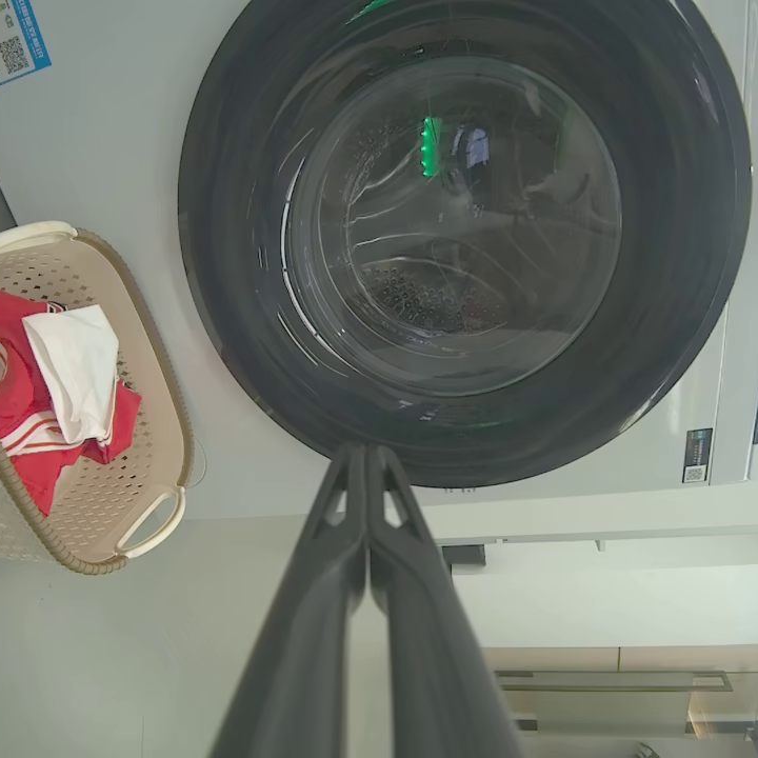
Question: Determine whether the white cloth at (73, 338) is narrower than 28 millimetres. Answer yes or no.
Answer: No.

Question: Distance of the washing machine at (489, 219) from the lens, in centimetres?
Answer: It's roughly 50.4 centimetres from the lens.

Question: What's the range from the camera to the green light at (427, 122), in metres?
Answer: It's about 0.480 metres away.

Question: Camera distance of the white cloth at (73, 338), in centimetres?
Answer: Roughly 45.3 centimetres from the viewpoint.

